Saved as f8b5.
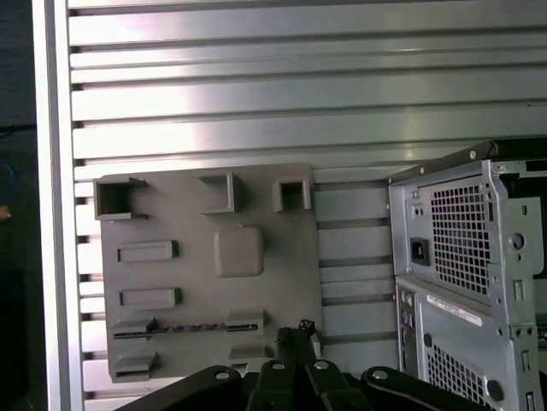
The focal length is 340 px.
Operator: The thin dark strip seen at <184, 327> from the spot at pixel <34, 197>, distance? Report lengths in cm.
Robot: A string stretched from the thin dark strip seen at <184, 327> to the spot at pixel <34, 197> would measure 114.4 centimetres.
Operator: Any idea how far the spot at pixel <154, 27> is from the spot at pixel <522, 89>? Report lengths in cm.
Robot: Measured in 3D, the distance from the spot at pixel <154, 27> to the spot at pixel <522, 89> is 40.0 centimetres.
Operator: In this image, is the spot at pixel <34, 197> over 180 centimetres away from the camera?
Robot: No.
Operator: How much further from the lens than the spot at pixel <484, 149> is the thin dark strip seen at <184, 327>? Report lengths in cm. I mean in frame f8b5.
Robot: The front-to-back separation from the spot at pixel <484, 149> back to the thin dark strip seen at <184, 327> is 14.2 centimetres.
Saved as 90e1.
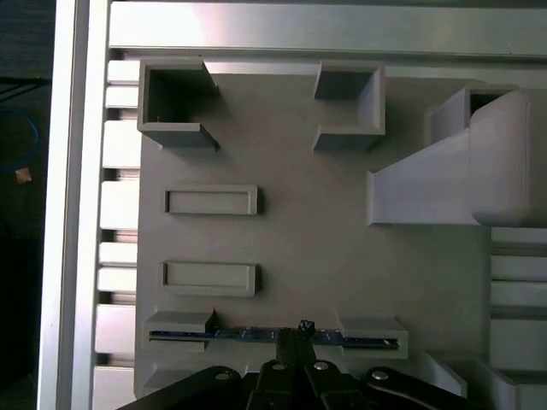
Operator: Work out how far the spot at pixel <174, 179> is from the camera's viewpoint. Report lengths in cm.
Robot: Looking through the camera, the spot at pixel <174, 179> is about 21.0 centimetres away.
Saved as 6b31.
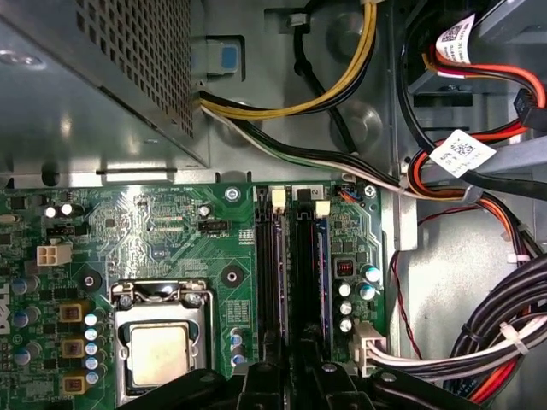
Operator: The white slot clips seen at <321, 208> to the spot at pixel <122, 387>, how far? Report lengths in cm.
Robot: The spot at pixel <122, 387> lies at a distance from the white slot clips seen at <321, 208> of about 13.7 centimetres.
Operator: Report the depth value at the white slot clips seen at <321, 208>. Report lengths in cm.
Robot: In camera coordinates, the white slot clips seen at <321, 208> has a depth of 16.0 centimetres.
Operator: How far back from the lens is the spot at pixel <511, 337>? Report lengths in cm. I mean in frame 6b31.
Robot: The camera is separated from the spot at pixel <511, 337> by 12.6 centimetres.
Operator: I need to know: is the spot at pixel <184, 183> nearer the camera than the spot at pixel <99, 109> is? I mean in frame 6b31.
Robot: No.
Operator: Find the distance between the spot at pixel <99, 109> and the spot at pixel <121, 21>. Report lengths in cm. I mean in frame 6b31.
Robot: The 3D distance between the spot at pixel <99, 109> and the spot at pixel <121, 21> comes to 2.0 centimetres.
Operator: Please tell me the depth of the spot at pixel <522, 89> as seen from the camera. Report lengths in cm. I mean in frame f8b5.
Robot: Relative to the camera, the spot at pixel <522, 89> sits at a depth of 36.1 centimetres.
